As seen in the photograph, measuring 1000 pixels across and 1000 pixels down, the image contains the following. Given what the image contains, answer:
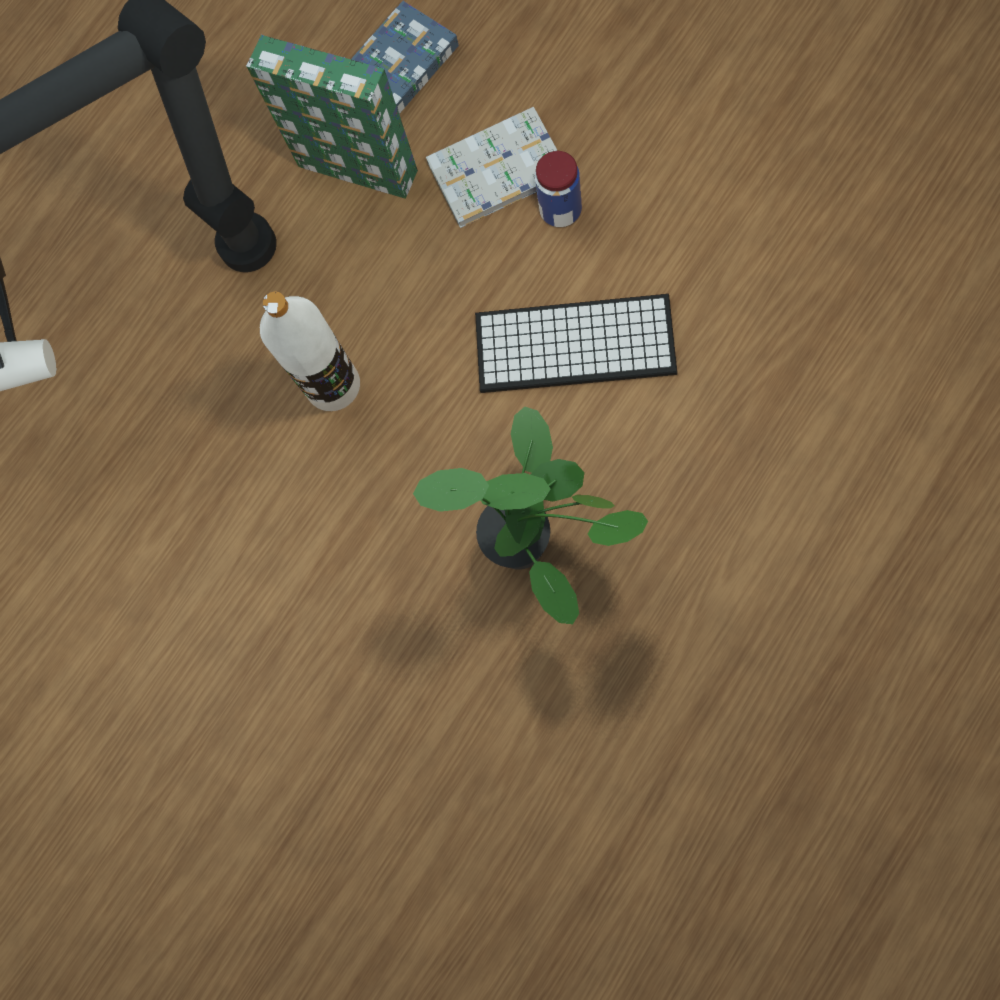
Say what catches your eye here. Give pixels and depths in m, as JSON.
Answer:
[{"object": "bottle", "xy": [309, 351], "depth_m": 1.564}, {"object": "book", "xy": [491, 166], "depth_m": 1.838}]

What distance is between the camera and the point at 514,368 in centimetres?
174.9

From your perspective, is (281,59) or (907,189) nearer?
(281,59)

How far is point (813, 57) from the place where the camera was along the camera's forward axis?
1847 mm

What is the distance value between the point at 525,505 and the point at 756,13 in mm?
993

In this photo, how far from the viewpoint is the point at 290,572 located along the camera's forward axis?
5.654ft

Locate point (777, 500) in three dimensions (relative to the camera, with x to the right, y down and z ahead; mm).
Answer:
(406, 1, 1673)

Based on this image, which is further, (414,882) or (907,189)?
(907,189)

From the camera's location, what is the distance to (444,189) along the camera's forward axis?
1.837 metres

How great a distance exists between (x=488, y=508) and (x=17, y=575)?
2.468 ft

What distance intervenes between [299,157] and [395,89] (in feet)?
0.641

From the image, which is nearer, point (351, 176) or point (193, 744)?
point (193, 744)

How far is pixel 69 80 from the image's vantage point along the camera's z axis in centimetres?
141.7

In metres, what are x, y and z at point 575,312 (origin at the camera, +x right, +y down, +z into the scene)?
(0.116, -0.289, 1.762)

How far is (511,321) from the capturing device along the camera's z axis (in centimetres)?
176.9

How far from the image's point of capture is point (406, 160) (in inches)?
71.13

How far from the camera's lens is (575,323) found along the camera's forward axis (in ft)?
5.765

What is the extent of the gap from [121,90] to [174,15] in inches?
25.47
